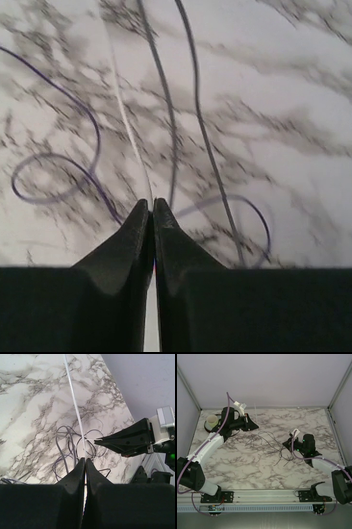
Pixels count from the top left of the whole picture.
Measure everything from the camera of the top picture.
<question>Any idea how far pixel (40, 319) is from the white strip at (123, 112)? Round it.</question>
<answer>0.27 meters</answer>
<question>how much further back is pixel (10, 110) compared to pixel (212, 305)
Round it.</question>
<answer>0.27 meters</answer>
<question>Camera-wise, pixel (40, 319) or pixel (63, 30), which is closer?</question>
<answer>Pixel (40, 319)</answer>
<question>Work out how far the white strip at (123, 112) is from the camera's viewpoint. Round it.</question>
<answer>0.29 meters</answer>
<question>Looking at this photo, what's the depth of pixel (339, 125)? Round it.</question>
<answer>0.28 meters</answer>
<question>please estimate depth for pixel (97, 239)
Round it.</question>
<answer>0.26 meters</answer>
<question>Give me the depth of pixel (73, 127). Round it.</question>
<answer>0.29 meters</answer>
